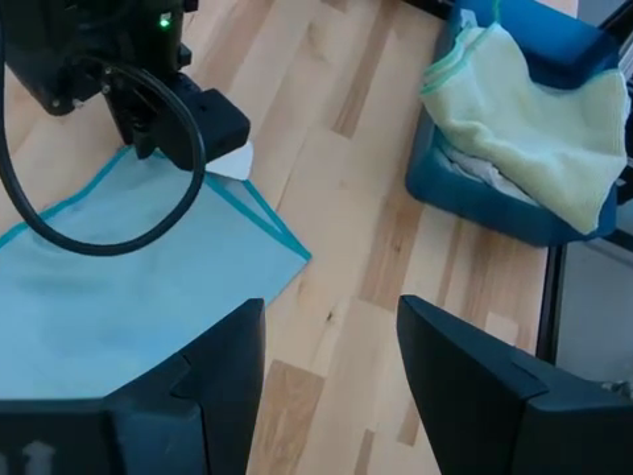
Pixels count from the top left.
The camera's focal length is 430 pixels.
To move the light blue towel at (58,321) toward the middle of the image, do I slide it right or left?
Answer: Right
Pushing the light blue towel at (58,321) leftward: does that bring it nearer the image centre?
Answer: No
